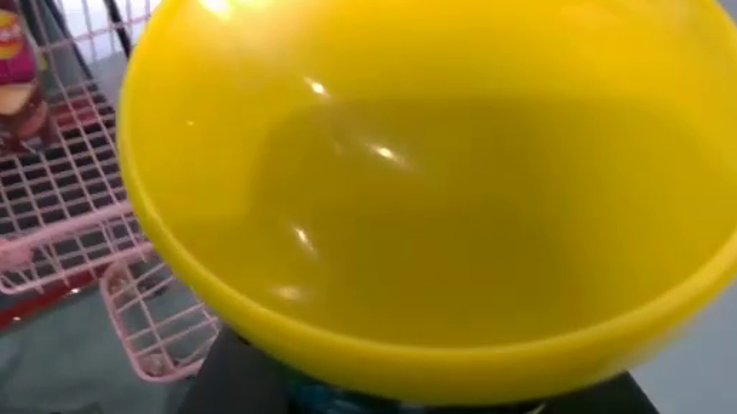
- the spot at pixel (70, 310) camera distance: 38.9 inches
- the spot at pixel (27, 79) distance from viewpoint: 18.5 inches
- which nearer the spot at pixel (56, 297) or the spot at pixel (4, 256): the spot at pixel (4, 256)
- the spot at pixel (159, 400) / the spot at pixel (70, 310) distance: 11.0 inches
